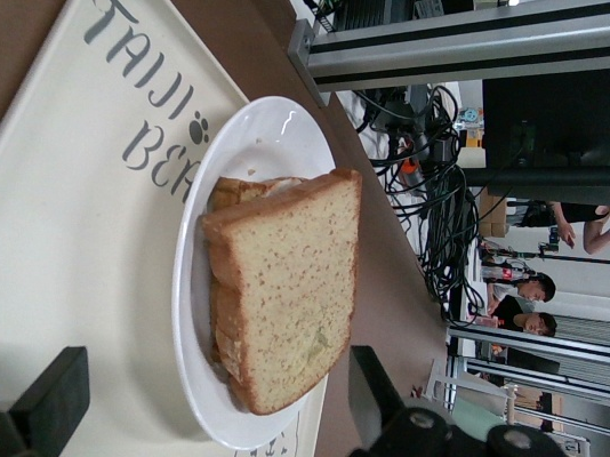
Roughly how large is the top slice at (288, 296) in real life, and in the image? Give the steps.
Physical size ≈ 14.4 cm
Endpoints: (279, 178), (296, 399)
Size in pixels = √((296 - 279)² + (399 - 178)²) = 222 px
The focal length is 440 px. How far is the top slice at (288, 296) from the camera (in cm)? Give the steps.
Distance = focal length × physical size / size in pixels = 440 × 14.4 / 222 = 28.5 cm
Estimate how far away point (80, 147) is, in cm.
19.7
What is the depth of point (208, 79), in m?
0.274
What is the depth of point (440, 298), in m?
1.105
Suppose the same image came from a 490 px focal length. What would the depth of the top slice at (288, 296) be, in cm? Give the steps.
Distance = focal length × physical size / size in pixels = 490 × 14.4 / 222 = 31.8 cm
